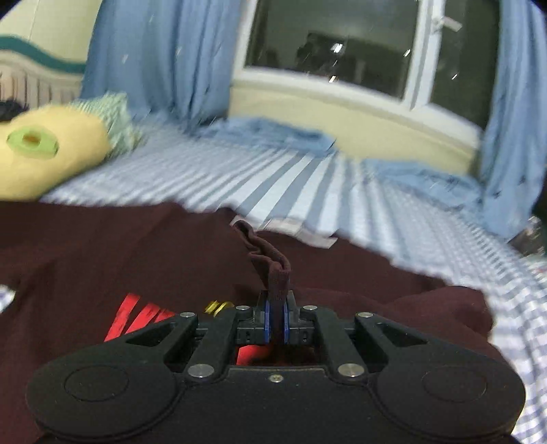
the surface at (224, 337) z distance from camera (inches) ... 2.9
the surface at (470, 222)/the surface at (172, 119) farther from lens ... surface at (172, 119)
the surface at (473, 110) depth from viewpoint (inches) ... 32.7
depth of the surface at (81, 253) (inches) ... 10.5
